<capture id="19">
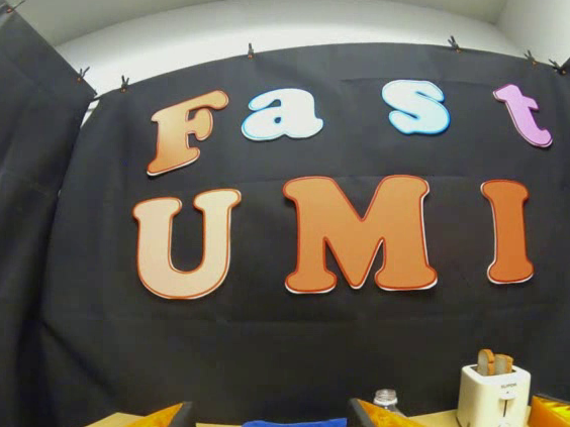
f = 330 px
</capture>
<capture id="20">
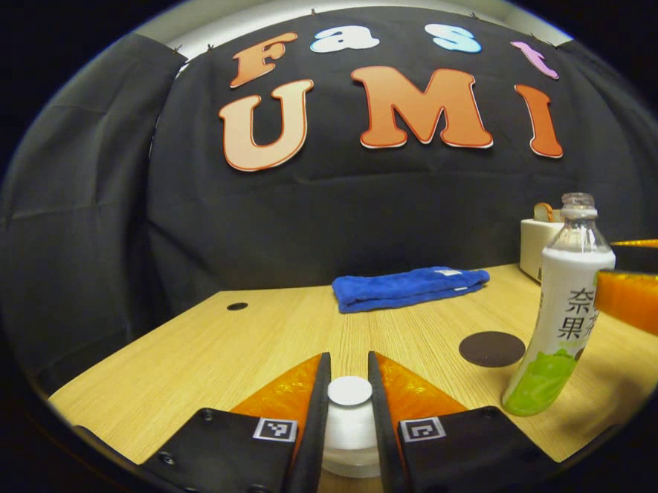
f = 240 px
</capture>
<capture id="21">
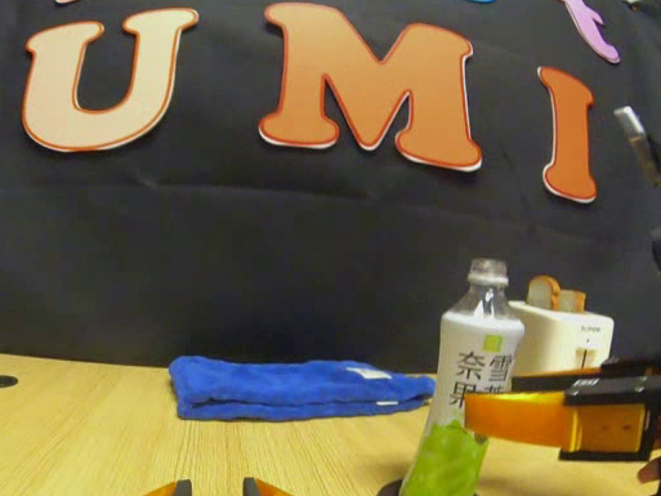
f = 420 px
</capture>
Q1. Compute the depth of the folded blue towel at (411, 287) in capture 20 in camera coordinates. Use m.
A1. 0.524 m

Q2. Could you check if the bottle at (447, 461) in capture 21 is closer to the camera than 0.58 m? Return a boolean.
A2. true

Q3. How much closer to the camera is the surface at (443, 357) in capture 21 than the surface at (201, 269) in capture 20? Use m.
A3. 0.462 m

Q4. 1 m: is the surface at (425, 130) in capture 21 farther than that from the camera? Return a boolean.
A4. false

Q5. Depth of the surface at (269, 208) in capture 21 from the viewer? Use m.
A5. 0.643 m

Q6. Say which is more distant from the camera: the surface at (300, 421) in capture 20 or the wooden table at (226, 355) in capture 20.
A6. the wooden table at (226, 355) in capture 20

